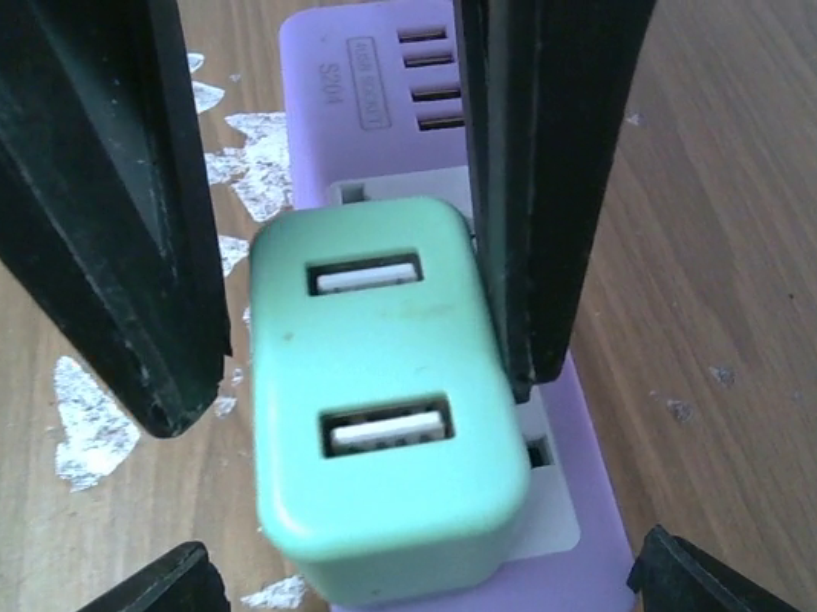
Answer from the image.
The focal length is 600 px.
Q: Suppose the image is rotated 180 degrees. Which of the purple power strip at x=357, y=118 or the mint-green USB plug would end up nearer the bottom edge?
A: The purple power strip
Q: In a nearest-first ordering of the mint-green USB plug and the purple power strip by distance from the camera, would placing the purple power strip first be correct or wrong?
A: Wrong
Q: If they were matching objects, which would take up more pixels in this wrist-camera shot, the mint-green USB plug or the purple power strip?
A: The mint-green USB plug
